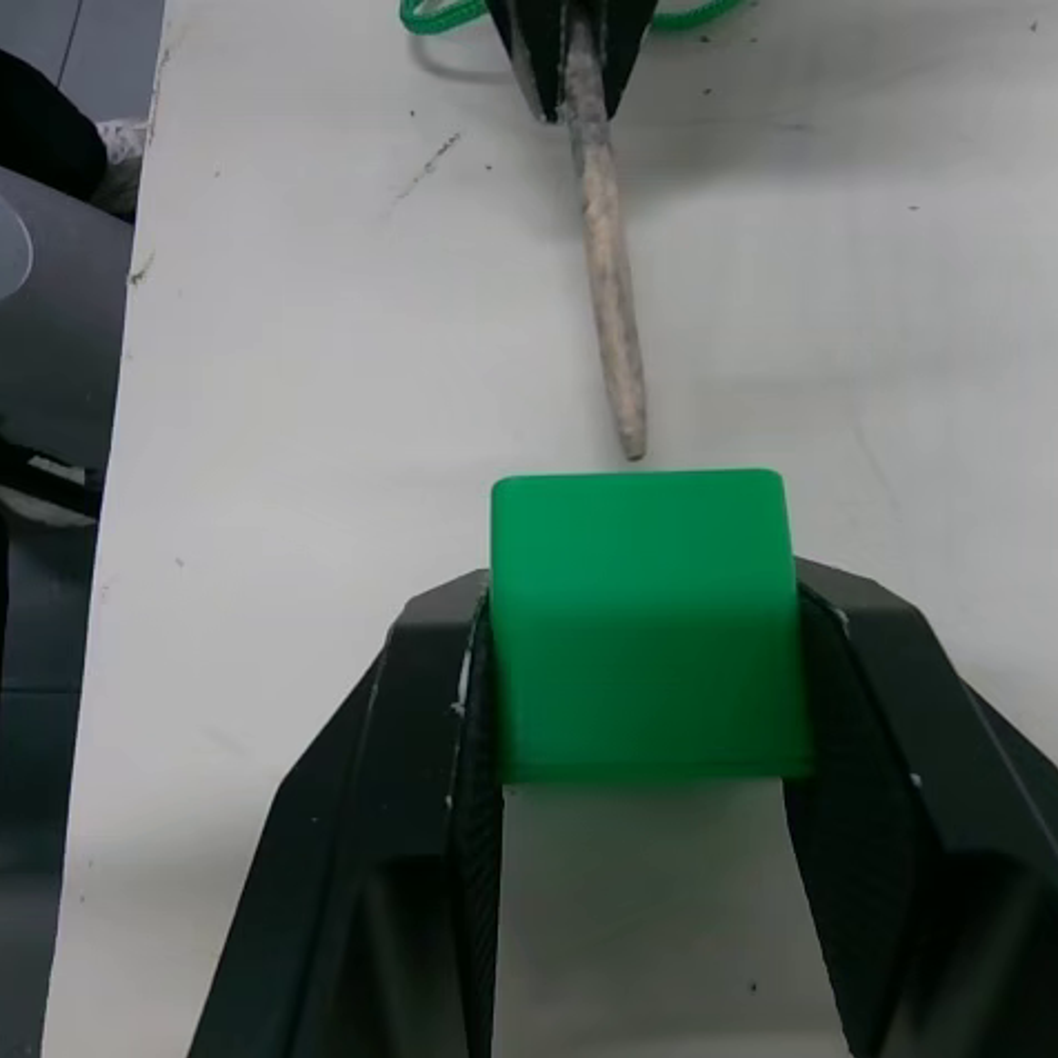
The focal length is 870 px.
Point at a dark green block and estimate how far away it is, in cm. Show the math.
Pixel: (652, 625)
Endpoints: (639, 471), (656, 782)
Span in pixels = sqrt((656 - 639)**2 + (782 - 471)**2) = 311 px
Real span ~ 2.8 cm
Depth = focal length * real span / span in pixels = 870 * 2.8 / 311 = 7.8 cm
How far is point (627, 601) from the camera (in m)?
0.079
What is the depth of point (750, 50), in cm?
13.7
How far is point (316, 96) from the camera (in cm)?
13.7
